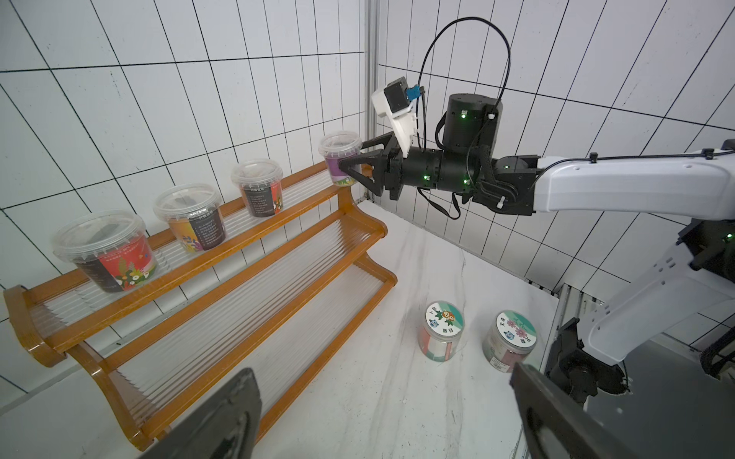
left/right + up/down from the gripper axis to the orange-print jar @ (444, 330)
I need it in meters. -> right: 0.123 m / down: 0.298 m
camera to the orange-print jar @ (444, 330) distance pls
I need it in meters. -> 0.498 m
